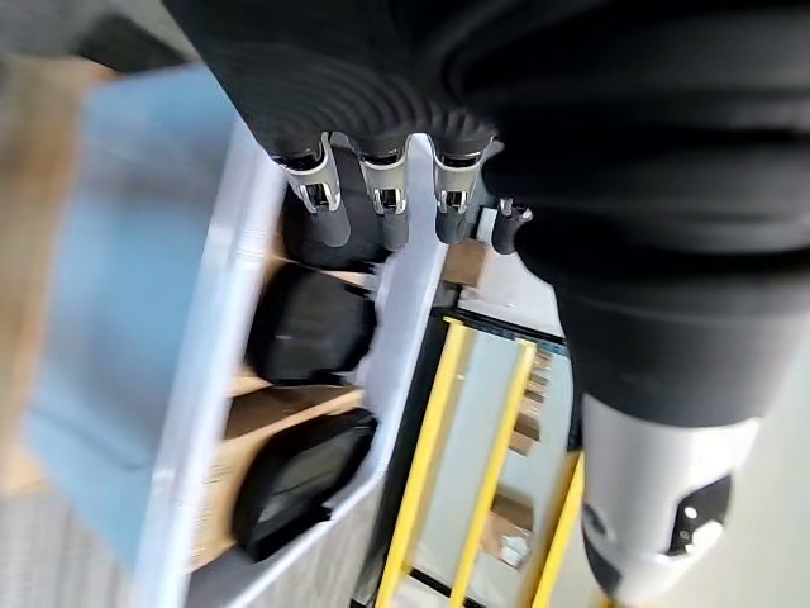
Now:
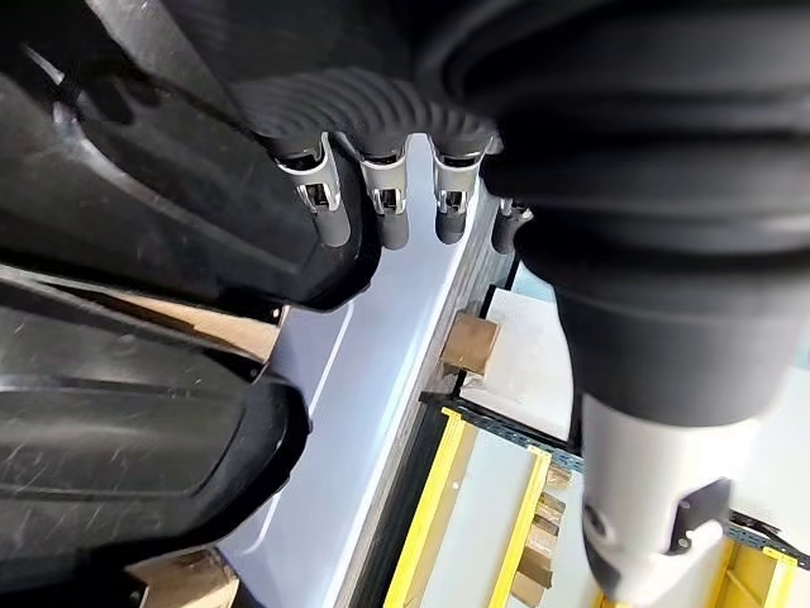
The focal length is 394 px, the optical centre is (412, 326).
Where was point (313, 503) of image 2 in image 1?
[366, 391]
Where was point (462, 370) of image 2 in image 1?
[459, 285]
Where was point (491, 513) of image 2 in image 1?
[491, 394]
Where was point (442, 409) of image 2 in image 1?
[444, 318]
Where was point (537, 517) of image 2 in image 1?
[526, 392]
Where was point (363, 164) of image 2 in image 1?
on the gripper
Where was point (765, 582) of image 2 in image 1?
hidden
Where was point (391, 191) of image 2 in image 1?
on the gripper
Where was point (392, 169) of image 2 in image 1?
on the gripper
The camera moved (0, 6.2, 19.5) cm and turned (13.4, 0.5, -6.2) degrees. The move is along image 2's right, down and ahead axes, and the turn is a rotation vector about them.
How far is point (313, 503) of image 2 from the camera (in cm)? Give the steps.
In image 1: (366, 391)
Lens distortion: small
With the camera's turn undone = (366, 391) rotated by (-13.4, -0.5, 6.2) degrees = (347, 485)
Disparity in x = 347 - 313 = 34 px
Pixels from centre = 347 - 412 = -65 px
Depth = (focal length * move right - pixels from centre * move ahead) / disparity = (394 * 0 - (-65) * 19.5) / 34 = (0 - (-1267.5)) / 34 = 1267.5 / 34 = 37.3 cm
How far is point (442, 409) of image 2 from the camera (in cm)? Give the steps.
In image 1: (444, 318)
Lens distortion: small
With the camera's turn undone = (444, 318) rotated by (-13.4, -0.5, 6.2) degrees = (437, 415)
Disparity in y = 415 - 409 = 6 px, too small to triangulate
Estimated depth ≈ 110.0 cm
